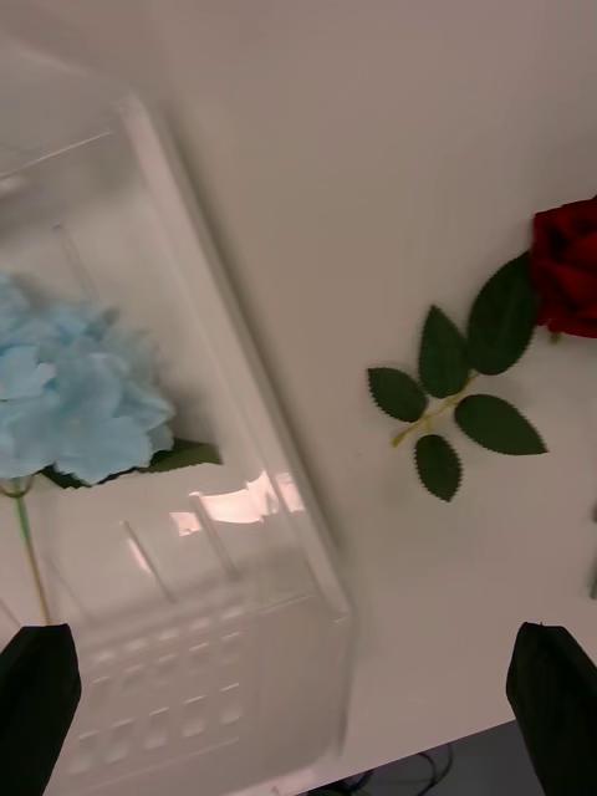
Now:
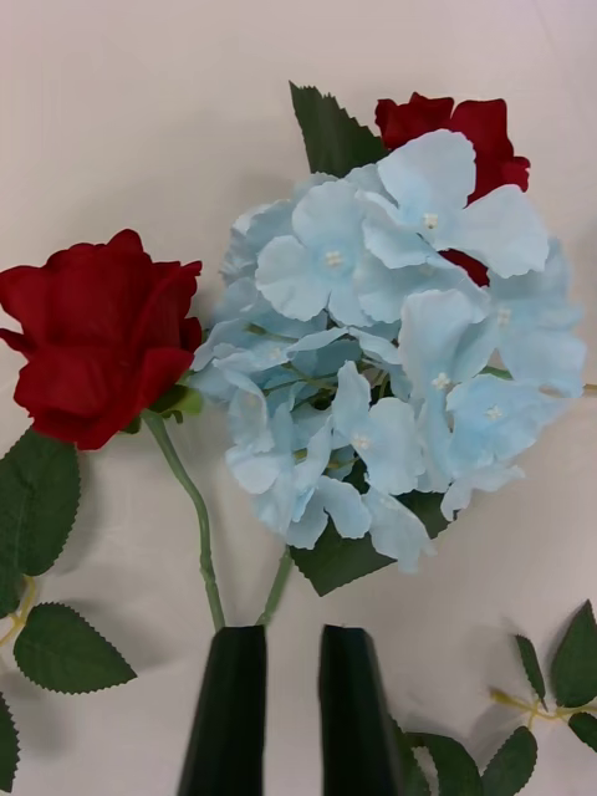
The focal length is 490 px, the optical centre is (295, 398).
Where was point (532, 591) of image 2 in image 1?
out of view
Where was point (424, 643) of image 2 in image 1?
out of view
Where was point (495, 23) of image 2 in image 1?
out of view
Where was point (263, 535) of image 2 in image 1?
out of view
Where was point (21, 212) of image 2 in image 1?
[528, 72]
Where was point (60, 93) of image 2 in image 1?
out of view
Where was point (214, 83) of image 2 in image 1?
out of view
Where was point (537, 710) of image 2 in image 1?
out of view
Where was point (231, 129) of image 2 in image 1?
out of view
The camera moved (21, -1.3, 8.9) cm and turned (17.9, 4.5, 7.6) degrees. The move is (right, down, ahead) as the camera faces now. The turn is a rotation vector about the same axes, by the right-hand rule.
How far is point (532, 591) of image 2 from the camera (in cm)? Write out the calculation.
In image 1: out of view, so can't triangulate
Depth by eye ≈ 27.3 cm
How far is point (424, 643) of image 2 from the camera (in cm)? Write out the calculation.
In image 1: out of view, so can't triangulate
Depth by eye ≈ 26.1 cm
